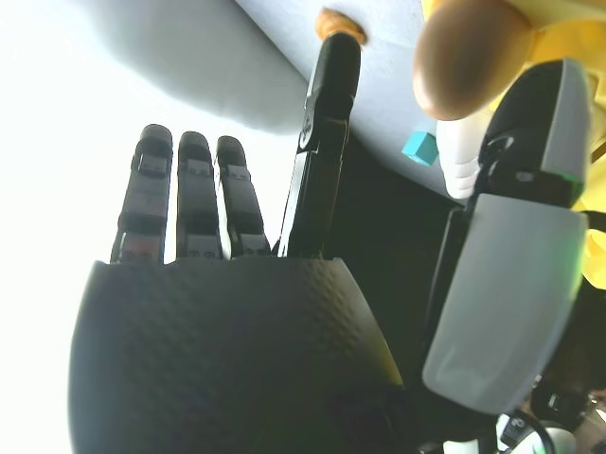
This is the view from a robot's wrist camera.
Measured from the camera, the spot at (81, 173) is 27 centimetres away.
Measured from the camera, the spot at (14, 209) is 25 centimetres away.
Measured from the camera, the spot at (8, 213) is 25 centimetres away.
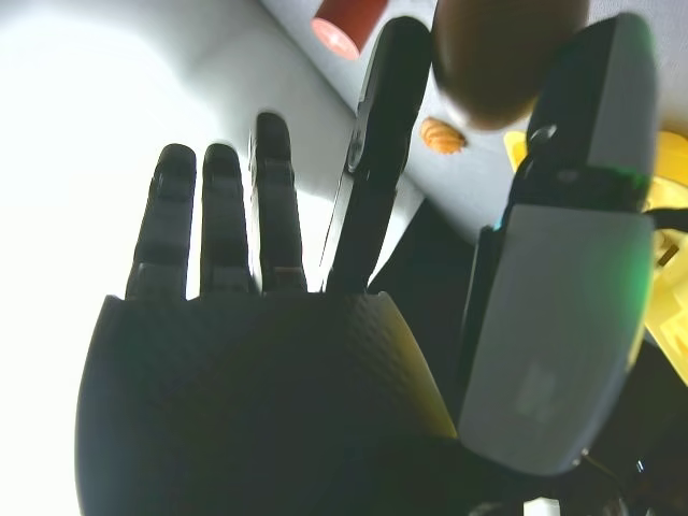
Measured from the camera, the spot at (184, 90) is 28 centimetres away.
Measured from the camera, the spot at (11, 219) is 26 centimetres away.
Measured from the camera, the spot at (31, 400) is 33 centimetres away.
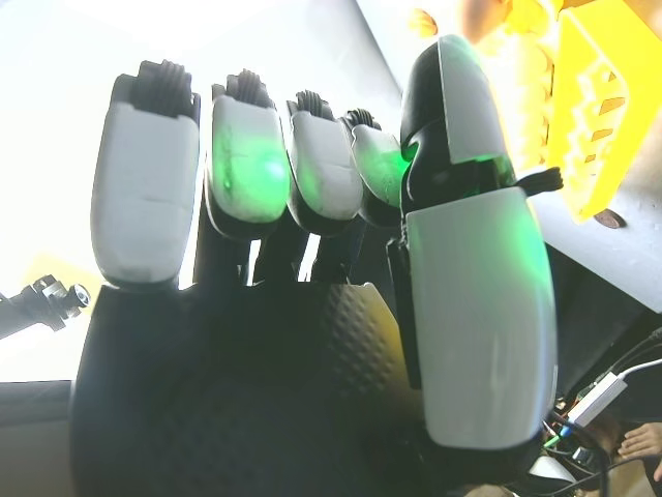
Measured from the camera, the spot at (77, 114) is 40 centimetres away.
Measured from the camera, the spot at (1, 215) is 39 centimetres away.
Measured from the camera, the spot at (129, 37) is 38 centimetres away.
